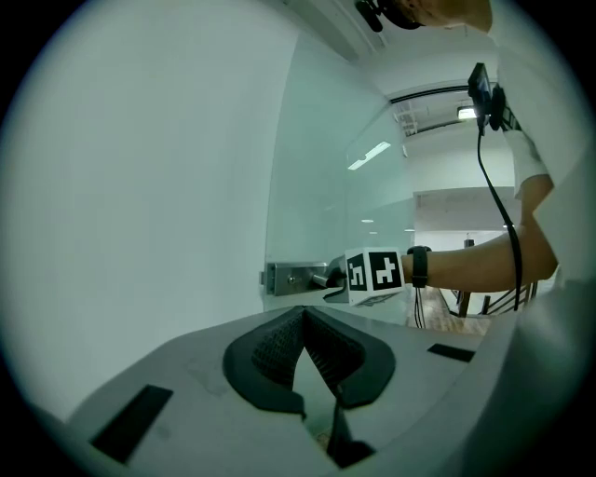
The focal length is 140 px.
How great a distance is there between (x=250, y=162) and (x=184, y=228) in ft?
0.719

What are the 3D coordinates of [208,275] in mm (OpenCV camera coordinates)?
(-202, 83, 272)

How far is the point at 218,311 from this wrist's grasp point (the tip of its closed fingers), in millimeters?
284

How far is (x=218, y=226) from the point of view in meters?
0.287

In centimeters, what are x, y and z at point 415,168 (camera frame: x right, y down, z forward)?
(218.9, -131.9, 207.3)

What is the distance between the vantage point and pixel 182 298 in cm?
23.5

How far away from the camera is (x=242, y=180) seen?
312 millimetres

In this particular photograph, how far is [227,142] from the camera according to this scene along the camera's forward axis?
0.962 feet

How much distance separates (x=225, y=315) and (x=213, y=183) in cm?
30.6

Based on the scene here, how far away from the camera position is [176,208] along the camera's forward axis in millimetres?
235

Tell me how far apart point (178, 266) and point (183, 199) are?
0.464 ft

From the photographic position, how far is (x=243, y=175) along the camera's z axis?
1.027 ft

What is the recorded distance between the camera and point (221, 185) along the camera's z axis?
0.290 m

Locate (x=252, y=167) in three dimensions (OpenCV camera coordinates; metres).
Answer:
(-0.120, -0.178, 0.325)

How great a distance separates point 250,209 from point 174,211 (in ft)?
0.547

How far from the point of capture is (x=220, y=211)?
0.948 feet

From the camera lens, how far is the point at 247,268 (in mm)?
315

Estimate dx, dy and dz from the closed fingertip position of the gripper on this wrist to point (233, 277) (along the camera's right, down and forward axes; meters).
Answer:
(-0.161, 0.037, 0.188)

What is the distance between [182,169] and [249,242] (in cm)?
22.7

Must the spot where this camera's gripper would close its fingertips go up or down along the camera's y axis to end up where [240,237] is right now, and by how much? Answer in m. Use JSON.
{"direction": "up", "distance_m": 0.054}

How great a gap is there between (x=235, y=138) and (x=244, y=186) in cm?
13.9
